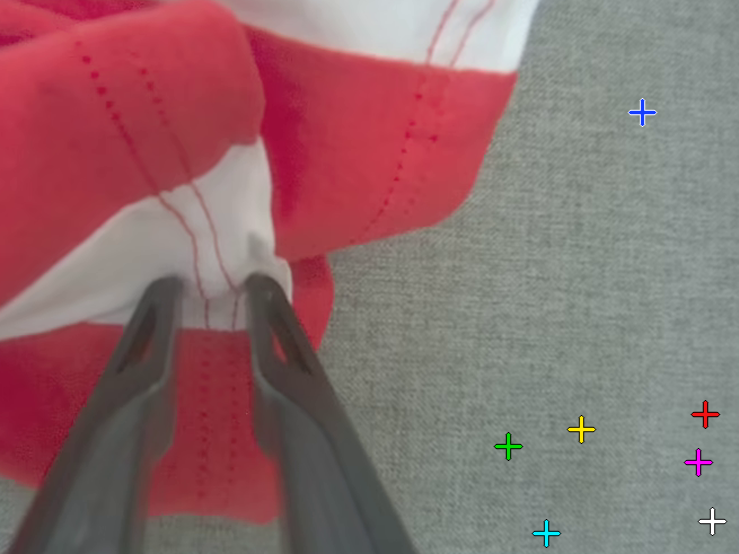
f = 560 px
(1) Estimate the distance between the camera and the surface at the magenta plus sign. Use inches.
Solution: 5.8
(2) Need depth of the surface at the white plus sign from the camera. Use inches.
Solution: 5.9
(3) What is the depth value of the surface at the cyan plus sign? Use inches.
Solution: 5.4
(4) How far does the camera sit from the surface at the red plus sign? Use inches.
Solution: 5.8
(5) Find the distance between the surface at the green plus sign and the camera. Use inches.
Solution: 5.3
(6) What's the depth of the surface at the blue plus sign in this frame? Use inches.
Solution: 5.7
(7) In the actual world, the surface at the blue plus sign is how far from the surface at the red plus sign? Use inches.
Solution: 2.9
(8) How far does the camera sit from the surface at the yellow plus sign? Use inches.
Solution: 5.5
